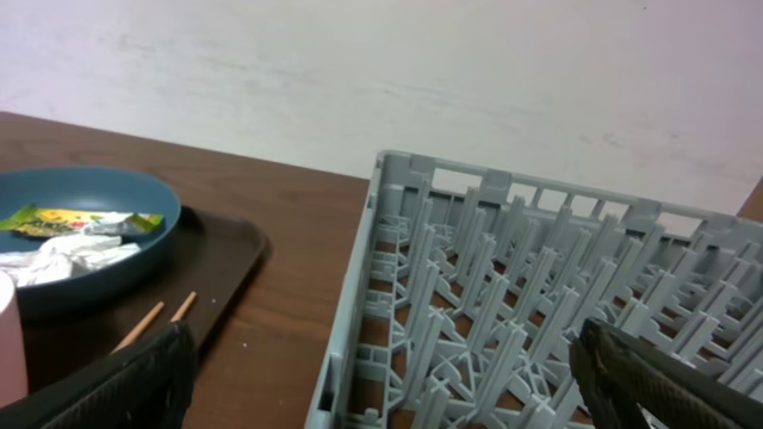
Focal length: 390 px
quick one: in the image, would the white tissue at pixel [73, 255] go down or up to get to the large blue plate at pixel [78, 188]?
up
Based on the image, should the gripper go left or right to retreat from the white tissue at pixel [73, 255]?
right
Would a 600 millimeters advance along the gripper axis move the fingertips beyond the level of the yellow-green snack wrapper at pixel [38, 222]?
Yes
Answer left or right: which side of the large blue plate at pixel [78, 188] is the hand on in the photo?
right
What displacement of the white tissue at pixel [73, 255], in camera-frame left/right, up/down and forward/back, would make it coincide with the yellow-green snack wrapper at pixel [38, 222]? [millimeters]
64 left, 27 up, 41 forward
